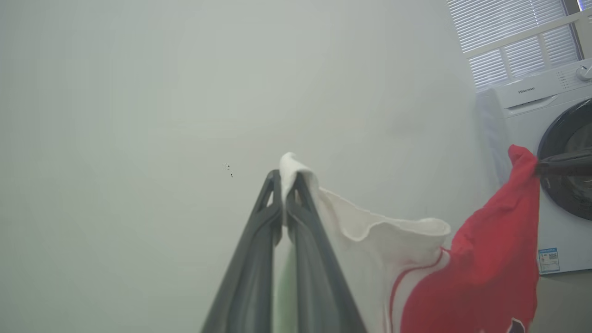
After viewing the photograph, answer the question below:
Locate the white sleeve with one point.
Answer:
(370, 241)

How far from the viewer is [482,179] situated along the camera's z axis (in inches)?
38.67

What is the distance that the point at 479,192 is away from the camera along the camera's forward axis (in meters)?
0.963

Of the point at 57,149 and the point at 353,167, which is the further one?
the point at 353,167

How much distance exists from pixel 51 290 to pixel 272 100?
0.717 meters

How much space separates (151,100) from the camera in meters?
0.596

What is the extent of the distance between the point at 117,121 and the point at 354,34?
0.804m

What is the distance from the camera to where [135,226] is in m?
0.542

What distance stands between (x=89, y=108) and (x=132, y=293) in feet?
1.515

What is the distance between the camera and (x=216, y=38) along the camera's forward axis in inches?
26.61

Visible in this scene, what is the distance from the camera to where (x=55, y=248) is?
482 millimetres

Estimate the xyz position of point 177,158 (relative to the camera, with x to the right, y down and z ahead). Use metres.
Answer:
(-0.311, -0.004, 0.598)

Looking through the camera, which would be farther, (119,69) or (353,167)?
(353,167)

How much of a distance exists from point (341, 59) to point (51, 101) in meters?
0.833

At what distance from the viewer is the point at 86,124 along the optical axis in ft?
1.759

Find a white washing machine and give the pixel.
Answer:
[545,152]

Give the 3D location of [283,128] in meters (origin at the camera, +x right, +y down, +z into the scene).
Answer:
(-0.037, -0.097, 0.708)

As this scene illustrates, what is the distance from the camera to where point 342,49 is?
815 millimetres
